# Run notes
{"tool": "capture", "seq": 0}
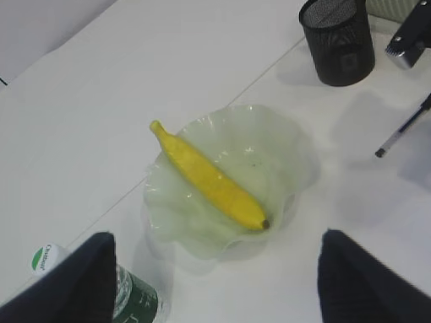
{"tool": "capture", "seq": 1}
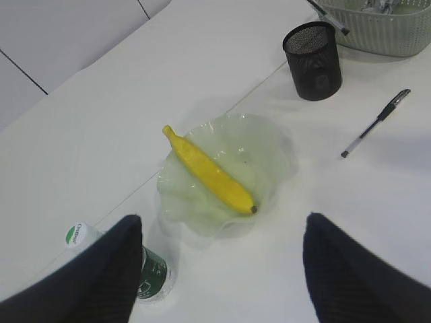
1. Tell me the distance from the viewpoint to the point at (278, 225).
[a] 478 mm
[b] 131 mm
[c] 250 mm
a
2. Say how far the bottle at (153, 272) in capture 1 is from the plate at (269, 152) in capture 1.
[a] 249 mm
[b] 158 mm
a
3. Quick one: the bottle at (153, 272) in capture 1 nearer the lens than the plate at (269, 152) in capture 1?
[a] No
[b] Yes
b
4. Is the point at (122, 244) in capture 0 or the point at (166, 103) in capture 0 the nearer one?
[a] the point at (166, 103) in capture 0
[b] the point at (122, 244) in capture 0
b
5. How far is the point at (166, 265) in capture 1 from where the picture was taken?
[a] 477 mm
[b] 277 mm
a
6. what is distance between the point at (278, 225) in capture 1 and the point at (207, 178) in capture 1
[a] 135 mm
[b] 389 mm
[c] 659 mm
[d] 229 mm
a
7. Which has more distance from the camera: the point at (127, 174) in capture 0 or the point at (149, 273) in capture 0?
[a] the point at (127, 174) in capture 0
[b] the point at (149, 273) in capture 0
a
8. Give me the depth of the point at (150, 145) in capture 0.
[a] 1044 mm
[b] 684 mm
b
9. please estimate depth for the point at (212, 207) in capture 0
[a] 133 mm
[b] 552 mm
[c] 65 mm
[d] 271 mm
b
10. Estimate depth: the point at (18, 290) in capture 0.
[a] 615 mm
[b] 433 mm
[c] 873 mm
a
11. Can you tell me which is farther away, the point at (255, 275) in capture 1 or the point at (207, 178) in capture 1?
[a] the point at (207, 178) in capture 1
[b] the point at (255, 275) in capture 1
a
